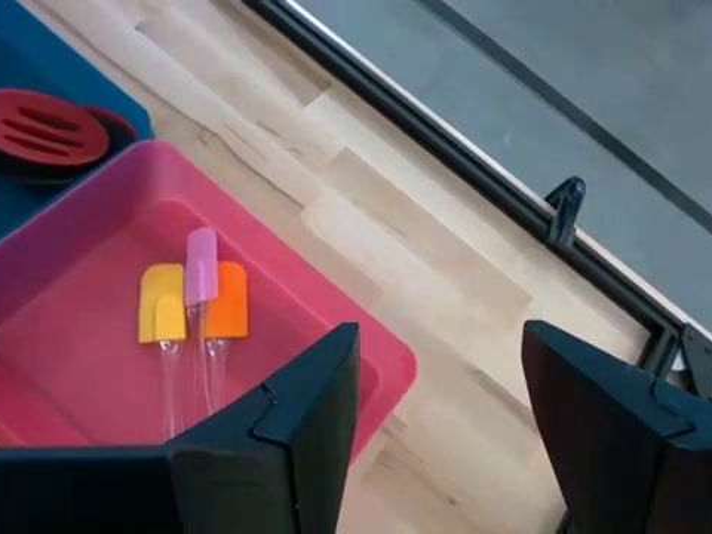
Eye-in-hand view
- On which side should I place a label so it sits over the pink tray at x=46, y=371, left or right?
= left
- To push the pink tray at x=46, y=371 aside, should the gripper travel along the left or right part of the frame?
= left
